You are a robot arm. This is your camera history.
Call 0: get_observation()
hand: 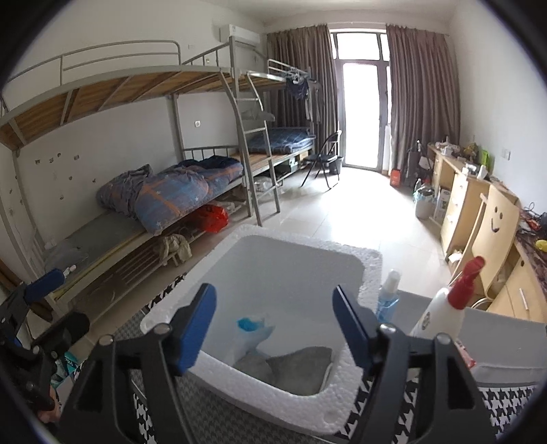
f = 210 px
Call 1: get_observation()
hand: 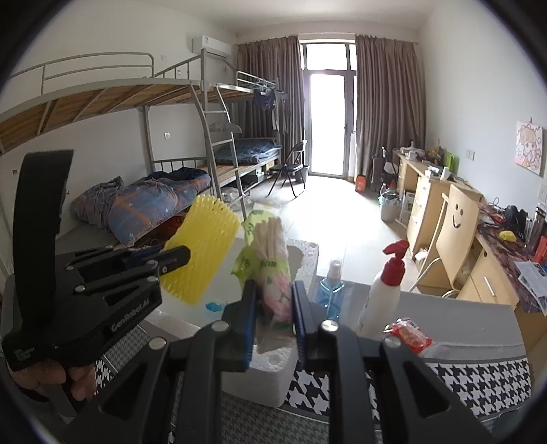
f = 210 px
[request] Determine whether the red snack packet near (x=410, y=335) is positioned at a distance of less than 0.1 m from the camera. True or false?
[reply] false
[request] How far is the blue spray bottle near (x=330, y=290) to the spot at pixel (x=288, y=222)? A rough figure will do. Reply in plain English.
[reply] Around 1.9 m, point to point.
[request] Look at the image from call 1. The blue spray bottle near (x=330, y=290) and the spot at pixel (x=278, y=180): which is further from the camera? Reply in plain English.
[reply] It's the spot at pixel (x=278, y=180).
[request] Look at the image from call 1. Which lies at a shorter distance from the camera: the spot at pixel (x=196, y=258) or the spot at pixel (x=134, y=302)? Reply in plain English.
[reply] Should be the spot at pixel (x=134, y=302).
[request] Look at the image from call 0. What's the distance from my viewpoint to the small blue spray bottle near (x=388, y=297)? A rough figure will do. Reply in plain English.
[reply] 0.2 m, roughly.
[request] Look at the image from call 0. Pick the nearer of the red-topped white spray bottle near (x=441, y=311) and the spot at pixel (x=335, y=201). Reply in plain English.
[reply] The red-topped white spray bottle near (x=441, y=311), by the look of it.
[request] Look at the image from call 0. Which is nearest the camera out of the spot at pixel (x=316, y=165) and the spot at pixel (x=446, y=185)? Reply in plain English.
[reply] The spot at pixel (x=446, y=185), it seems.
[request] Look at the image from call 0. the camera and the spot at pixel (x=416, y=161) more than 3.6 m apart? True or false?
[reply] false
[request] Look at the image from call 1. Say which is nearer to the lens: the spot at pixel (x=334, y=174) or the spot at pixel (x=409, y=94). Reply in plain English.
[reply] The spot at pixel (x=409, y=94), by the look of it.
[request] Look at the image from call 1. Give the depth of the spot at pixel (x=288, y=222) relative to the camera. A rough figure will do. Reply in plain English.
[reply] The camera is 2.1 m from the spot at pixel (x=288, y=222).
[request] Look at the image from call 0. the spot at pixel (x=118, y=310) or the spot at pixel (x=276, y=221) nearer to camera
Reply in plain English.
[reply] It's the spot at pixel (x=118, y=310).
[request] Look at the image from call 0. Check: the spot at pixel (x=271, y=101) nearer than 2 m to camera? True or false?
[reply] false
